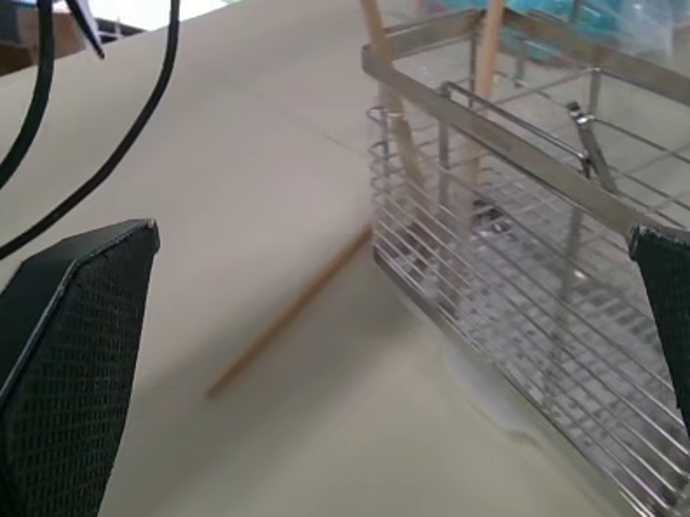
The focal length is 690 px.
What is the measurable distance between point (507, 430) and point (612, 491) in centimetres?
4.7

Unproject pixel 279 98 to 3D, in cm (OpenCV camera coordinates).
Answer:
(-5.6, -13.8, 58.3)

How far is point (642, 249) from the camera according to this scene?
0.103m

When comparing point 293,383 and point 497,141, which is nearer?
point 497,141

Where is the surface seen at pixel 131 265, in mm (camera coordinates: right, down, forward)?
(-28, 1, 89)

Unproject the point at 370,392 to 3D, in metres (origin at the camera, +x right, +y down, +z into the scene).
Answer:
(0.011, 0.063, 0.333)

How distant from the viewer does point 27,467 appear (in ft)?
0.200

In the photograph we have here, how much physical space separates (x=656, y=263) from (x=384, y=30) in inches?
8.96

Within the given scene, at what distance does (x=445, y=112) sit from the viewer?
269 mm

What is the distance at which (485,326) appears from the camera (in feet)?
1.153

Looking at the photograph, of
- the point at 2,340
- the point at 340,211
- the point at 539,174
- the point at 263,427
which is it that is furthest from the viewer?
the point at 340,211

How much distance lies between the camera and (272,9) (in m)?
0.761

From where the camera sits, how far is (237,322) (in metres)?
0.370

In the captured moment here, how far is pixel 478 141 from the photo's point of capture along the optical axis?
0.858 ft

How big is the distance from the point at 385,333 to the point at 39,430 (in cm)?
30.3

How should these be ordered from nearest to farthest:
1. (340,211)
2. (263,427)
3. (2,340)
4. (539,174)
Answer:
(2,340) → (539,174) → (263,427) → (340,211)

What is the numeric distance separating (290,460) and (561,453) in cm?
11.5

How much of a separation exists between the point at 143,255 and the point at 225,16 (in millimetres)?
721

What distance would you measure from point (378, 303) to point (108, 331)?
0.986 ft

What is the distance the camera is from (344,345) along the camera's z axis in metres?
0.356

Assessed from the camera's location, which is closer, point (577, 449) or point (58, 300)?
point (58, 300)

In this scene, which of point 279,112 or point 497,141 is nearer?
point 497,141

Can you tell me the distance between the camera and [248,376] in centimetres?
34.1
